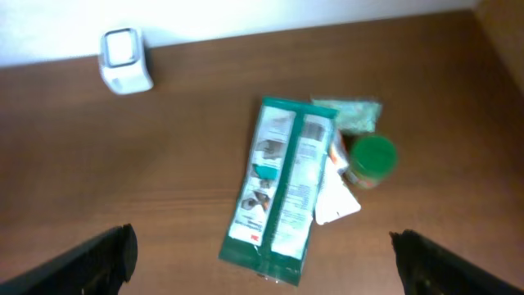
the green packet @ (x=264, y=246) depth:
0.438 metres
the barcode @ (x=313, y=130) depth:
0.460 metres
the green packet @ (x=264, y=246) - width:
0.127 metres
the green packet @ (x=264, y=246) longest visible dimension:
0.299 metres
